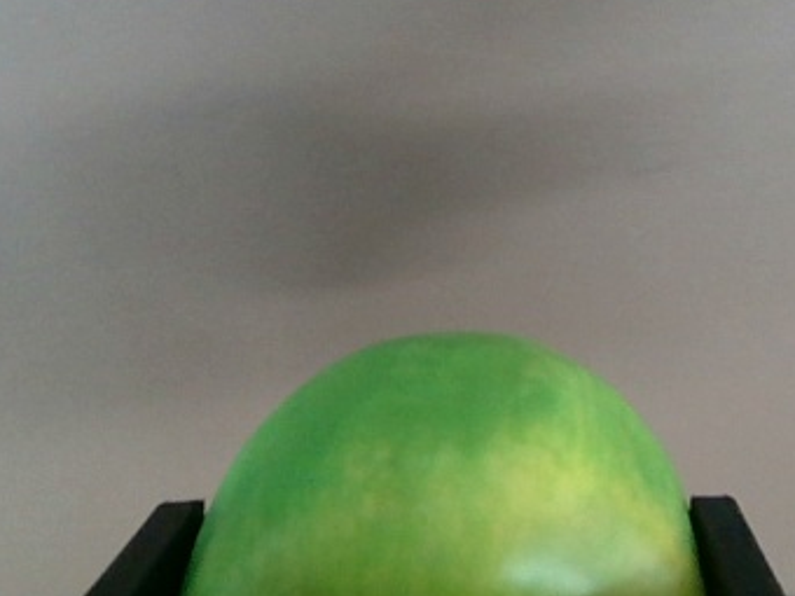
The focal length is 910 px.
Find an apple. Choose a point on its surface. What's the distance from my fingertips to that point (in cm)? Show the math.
Where the fingertips would meet: pixel (448, 522), depth ≈ 16.4 cm
Apple: pixel (443, 562), depth ≈ 11.2 cm
Ahead = object depth − fingertip depth = 11.2 − 16.4 = -5.2 cm
Right of the fingertips ≈ 0.3 cm
Down from the fingertips ≈ -1.4 cm
Total distance = √(ahead² + right² + down²) = √((-5.2)² + 0.3² + (-1.4)²) = 5.4 cm
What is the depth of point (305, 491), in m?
0.12
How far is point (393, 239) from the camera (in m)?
0.38
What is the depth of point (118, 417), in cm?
43.8
